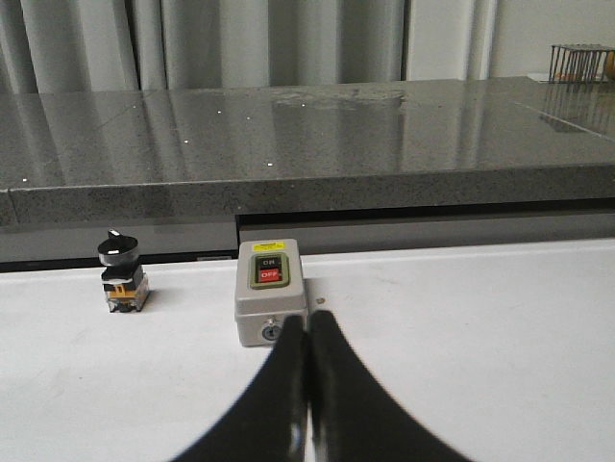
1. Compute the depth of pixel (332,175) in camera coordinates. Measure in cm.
50.5 cm.
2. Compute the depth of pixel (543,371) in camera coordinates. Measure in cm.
36.7 cm.
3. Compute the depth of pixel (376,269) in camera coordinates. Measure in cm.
51.3 cm.
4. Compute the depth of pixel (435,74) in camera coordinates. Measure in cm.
112.3 cm.
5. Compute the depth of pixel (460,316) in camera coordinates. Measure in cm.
43.3 cm.
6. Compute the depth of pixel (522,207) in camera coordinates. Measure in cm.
55.6 cm.
